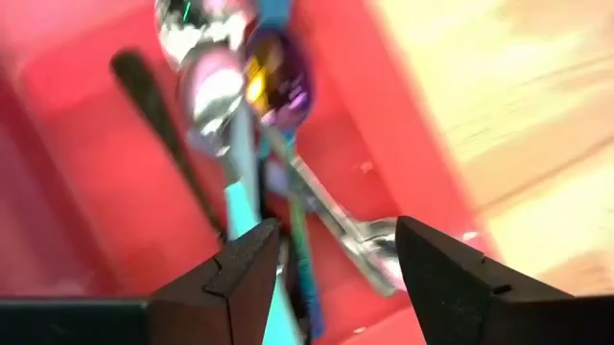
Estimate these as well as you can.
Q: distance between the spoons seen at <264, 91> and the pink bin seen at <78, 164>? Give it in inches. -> 4.6in
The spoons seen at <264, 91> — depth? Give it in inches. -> 5.9in
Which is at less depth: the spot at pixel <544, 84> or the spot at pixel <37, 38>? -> The spot at pixel <37, 38>
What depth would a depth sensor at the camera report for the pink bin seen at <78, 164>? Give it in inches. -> 6.8in
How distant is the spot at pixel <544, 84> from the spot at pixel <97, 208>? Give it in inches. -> 10.9in
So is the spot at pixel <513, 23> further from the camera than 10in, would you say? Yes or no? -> No
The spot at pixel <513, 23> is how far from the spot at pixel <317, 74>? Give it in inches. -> 4.9in
